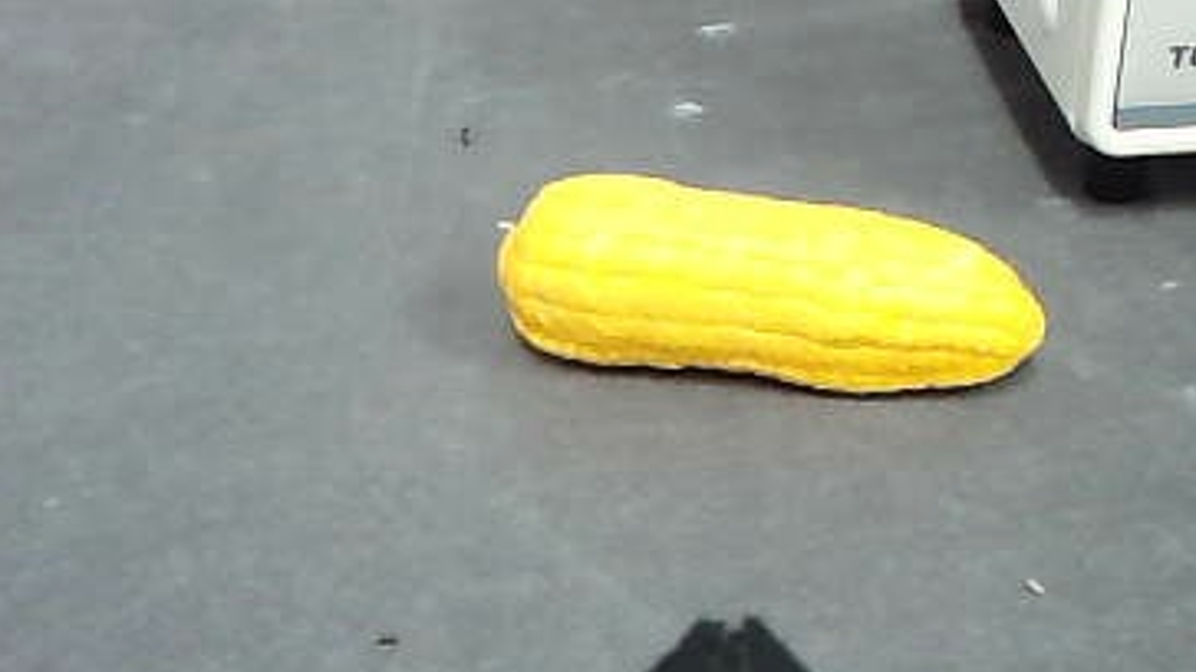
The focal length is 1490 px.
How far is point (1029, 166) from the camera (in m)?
0.469
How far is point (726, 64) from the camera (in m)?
0.549
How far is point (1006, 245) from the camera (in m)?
0.429
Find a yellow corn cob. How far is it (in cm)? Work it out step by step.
Pixel: (769, 281)
Edge pixels: (495, 257), (1045, 319)
Size in pixels = √((1045 - 495)² + (319 - 257)²) = 553 px
Actual size ≈ 13.6 cm
Depth = focal length × actual size / size in pixels = 1490 × 13.6 / 553 = 36.6 cm
